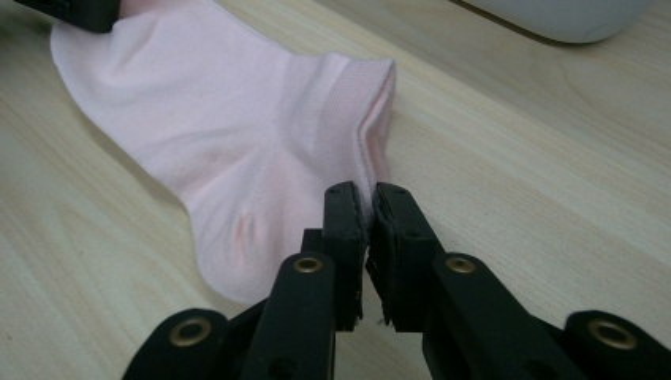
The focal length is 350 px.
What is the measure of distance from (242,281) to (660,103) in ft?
0.610

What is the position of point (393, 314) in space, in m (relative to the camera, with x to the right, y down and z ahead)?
(0.013, 0.028, 0.077)

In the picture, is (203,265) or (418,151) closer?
(203,265)

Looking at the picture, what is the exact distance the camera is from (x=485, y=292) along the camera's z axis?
2.42 inches

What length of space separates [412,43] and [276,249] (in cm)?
12.5

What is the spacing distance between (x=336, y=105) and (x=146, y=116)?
0.305ft

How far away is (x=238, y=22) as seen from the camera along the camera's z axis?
17.5 cm

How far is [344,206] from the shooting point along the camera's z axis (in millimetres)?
86

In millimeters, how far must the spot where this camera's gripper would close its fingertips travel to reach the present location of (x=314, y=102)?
43

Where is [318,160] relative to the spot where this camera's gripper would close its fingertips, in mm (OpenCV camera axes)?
(-14, -16, 2)

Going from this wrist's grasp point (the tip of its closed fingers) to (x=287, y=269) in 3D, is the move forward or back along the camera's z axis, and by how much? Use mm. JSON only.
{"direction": "back", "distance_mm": 45}

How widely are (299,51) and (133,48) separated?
83mm

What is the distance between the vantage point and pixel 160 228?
0.453 ft

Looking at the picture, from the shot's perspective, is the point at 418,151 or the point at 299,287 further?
the point at 418,151

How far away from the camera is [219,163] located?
132 millimetres

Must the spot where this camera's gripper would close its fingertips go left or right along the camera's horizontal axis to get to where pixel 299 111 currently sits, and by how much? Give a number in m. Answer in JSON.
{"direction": "left", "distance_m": 0.022}

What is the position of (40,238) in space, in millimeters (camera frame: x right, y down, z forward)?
(-121, 20, 140)

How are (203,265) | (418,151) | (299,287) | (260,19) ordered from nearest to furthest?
(299,287)
(203,265)
(418,151)
(260,19)

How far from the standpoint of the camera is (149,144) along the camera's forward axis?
14.3 centimetres

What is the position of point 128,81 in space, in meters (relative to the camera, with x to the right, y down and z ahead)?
(-0.100, -0.053, 0.166)

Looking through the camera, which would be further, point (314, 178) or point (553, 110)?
point (553, 110)

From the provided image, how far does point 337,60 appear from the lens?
0.127m

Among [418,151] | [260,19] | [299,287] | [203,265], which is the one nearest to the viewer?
[299,287]

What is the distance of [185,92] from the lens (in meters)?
0.160

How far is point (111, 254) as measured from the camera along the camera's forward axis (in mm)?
135

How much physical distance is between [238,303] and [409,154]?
88 mm

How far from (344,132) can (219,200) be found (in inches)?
2.04
